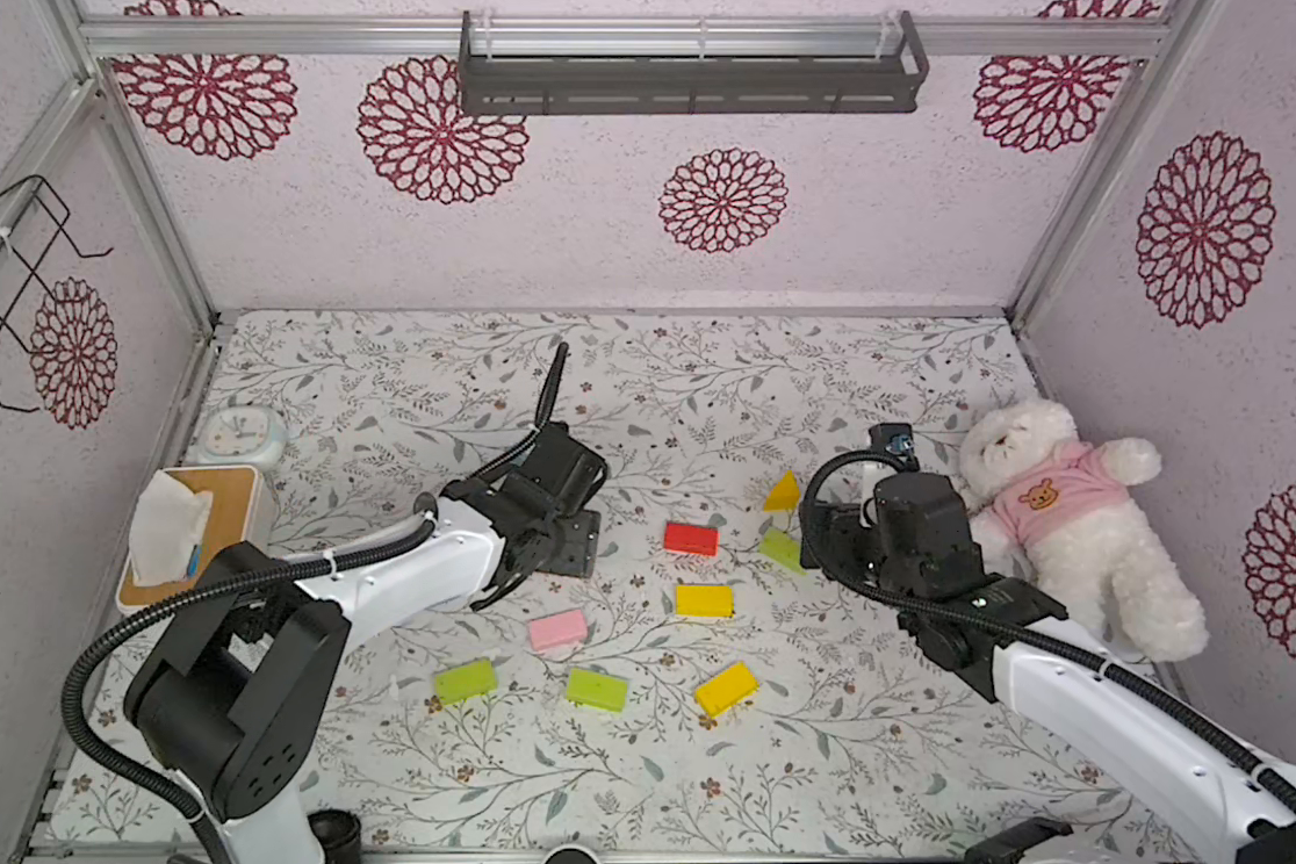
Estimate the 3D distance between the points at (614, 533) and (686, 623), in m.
0.14
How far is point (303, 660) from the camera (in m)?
0.47
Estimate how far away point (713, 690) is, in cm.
89.2
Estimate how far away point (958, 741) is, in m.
0.86
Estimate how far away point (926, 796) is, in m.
0.83
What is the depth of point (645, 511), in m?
1.03
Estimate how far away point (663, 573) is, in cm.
98.1
